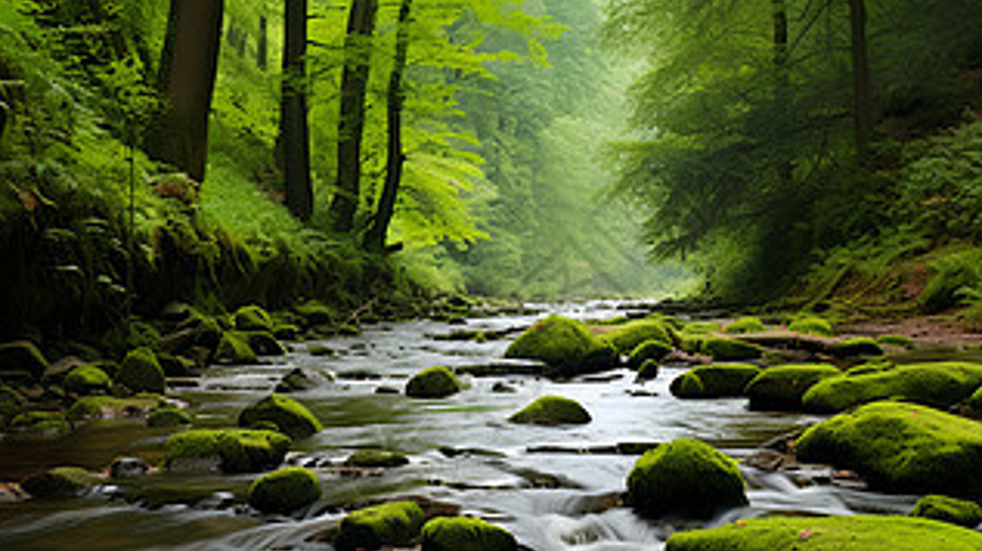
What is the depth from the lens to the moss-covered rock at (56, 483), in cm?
395.4
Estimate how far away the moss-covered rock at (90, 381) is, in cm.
626.0
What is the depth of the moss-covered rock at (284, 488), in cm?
378.9
